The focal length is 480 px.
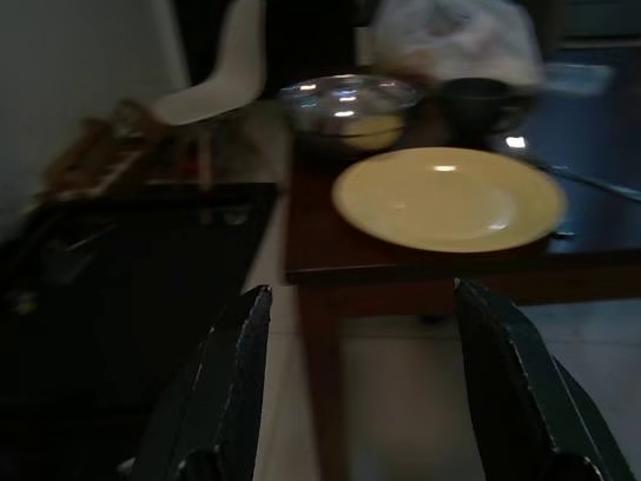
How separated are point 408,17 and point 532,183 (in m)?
0.383

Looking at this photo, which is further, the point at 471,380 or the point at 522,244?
the point at 522,244

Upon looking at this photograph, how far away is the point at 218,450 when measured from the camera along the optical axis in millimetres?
66

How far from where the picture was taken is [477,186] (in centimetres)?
48.9

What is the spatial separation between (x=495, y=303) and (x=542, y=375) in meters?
0.022

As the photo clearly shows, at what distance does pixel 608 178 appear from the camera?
49.4 centimetres

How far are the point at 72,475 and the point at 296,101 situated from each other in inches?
29.75

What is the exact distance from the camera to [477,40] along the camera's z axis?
0.690 meters

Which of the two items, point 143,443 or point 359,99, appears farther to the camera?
point 359,99

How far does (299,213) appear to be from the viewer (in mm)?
474

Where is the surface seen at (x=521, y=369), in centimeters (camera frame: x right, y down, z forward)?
(3.1, 2.0, 7.5)

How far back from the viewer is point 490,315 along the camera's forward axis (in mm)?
89

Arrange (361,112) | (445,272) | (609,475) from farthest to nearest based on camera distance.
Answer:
(361,112) > (445,272) > (609,475)

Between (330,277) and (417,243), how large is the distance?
0.078m

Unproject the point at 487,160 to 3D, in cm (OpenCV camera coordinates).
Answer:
(17.7, -8.5, 51.0)

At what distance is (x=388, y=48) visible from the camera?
0.716 meters

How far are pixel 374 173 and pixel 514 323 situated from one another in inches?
16.80

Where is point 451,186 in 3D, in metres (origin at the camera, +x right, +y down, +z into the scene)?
(0.135, -0.055, 0.493)

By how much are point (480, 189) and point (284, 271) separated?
0.731 ft

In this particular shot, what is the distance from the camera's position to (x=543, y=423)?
0.068 metres

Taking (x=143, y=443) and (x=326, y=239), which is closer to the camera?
(x=143, y=443)

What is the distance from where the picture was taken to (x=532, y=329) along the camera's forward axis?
0.280ft

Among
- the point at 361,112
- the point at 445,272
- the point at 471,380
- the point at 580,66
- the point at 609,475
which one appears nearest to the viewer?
the point at 609,475
